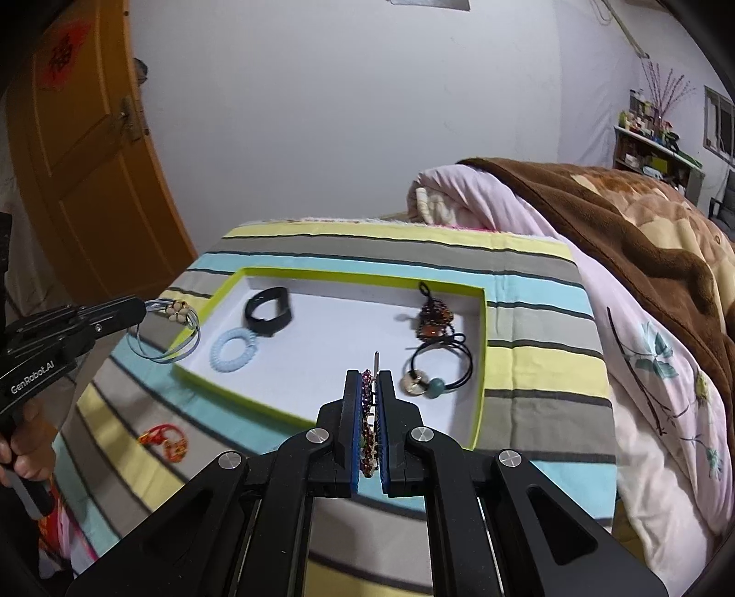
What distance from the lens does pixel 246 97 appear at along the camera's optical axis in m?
0.874

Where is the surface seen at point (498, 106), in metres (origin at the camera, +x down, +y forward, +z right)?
(-1.032, 1.047, 0.680)

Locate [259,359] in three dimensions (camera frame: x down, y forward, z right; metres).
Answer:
(0.049, 0.255, -0.101)

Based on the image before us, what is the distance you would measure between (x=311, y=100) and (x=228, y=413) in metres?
1.231

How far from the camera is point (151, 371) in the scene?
0.850ft

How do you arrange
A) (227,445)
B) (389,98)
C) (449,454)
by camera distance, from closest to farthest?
(449,454) → (227,445) → (389,98)

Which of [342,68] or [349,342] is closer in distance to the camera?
[349,342]

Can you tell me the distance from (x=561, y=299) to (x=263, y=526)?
32.0 centimetres

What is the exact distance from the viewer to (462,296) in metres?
0.253

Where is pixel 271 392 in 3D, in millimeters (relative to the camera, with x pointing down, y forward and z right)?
(72, 226, -81)

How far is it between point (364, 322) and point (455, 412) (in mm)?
124

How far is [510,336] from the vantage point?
235 mm

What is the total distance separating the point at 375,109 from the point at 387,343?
3.923 feet

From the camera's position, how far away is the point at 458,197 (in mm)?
556

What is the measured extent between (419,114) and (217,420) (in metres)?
1.360

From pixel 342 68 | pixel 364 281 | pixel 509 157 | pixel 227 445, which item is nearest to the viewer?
pixel 227 445

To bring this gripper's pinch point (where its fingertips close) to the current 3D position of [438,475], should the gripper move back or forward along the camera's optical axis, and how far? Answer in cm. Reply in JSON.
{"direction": "back", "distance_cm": 7.3}

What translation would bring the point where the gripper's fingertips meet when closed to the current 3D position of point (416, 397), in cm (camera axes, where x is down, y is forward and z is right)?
(3.2, 7.9, 3.8)

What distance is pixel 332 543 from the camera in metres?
0.135

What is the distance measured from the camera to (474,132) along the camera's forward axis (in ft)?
3.741

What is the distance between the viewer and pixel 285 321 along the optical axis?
277 mm

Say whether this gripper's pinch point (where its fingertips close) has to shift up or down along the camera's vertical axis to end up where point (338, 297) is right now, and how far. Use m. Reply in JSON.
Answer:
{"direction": "up", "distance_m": 0.049}

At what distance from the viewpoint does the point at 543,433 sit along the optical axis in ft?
0.534

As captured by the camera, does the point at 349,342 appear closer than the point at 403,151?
Yes

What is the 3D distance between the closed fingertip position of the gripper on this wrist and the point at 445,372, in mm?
113

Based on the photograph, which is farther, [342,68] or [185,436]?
[342,68]
